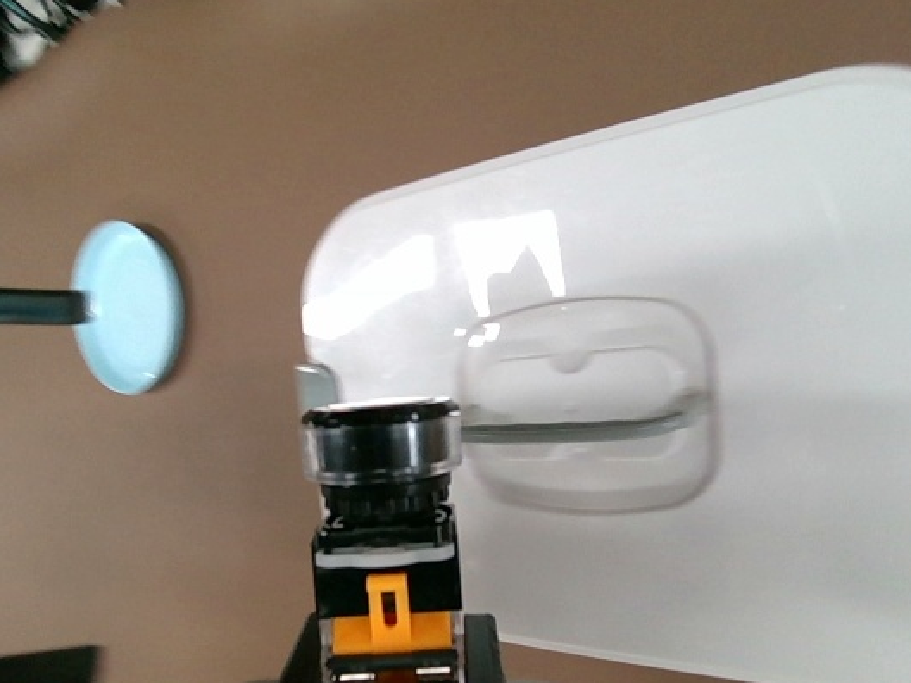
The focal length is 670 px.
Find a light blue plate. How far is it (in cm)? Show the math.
Position in the image: (126, 278)
Opposite edges: (122, 224), (135, 394)
Size in pixels = √((135 − 122)² + (394 − 224)²) = 170 px
Real size ≈ 18.1 cm
Distance from the camera = focal length × real size / size in pixels = 670 × 18.1 / 170 = 71.3 cm
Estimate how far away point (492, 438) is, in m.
0.324
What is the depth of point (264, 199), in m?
0.607
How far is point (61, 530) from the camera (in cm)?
87.1
